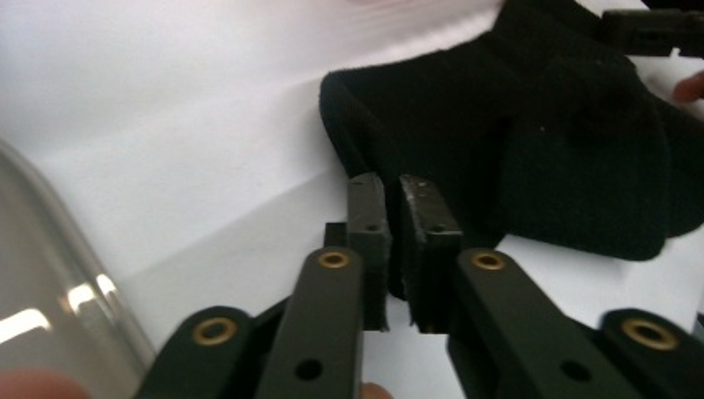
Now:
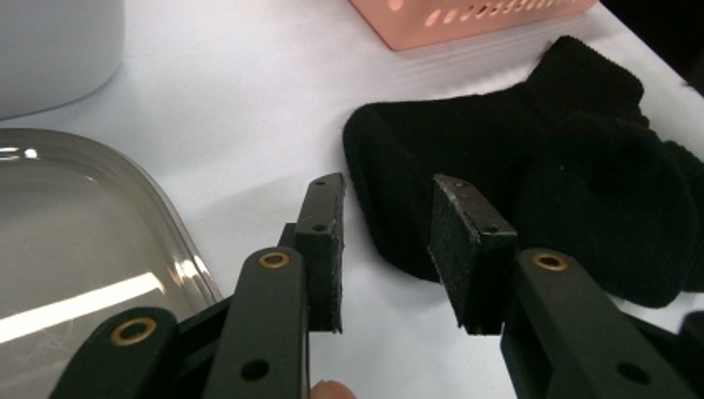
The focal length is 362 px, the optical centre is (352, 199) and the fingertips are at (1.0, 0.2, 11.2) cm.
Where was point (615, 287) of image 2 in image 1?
[609, 247]
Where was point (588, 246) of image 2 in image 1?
[575, 210]
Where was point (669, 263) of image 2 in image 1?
[650, 207]
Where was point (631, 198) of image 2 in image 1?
[612, 146]
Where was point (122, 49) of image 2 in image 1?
out of view
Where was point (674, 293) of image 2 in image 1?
[658, 246]
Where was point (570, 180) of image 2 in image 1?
[550, 141]
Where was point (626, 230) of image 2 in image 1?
[607, 182]
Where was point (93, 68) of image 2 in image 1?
out of view
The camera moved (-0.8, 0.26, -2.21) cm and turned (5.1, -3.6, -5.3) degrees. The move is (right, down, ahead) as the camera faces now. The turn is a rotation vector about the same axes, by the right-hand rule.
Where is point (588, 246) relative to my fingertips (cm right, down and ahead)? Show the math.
Match in image 1: (575, 210)
Lens distortion: small, but there's too little parallax to triangulate reliably
Depth: about 15.8 cm
Right of the camera = (x - centre x) * depth / focal length = (588 - 352) * 15.8 / 362 = 10.3 cm
Down from the camera = (y - centre y) * depth / focal length = (246 - 199) * 15.8 / 362 = 2.1 cm
Offset = (right, down, depth) - fingertips = (10.3, 2.1, 15.8) - (1.0, 0.2, 11.2) = (9.3, 1.9, 4.6) cm
Would closing now pinch that exact spot? no
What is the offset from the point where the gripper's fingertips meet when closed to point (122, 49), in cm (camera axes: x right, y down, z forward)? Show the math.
Match in image 1: out of view, so can't triangulate
Depth: about 11.7 cm
Right of the camera = (x - centre x) * depth / focal length = (122 - 352) * 11.7 / 362 = -7.4 cm
Down from the camera = (y - centre y) * depth / focal length = (49 - 199) * 11.7 / 362 = -4.8 cm
Offset = (right, down, depth) - fingertips = (-7.4, -4.8, 11.7) - (1.0, 0.2, 11.2) = (-8.4, -5.0, 0.5) cm
Would closing now pinch that exact spot? no
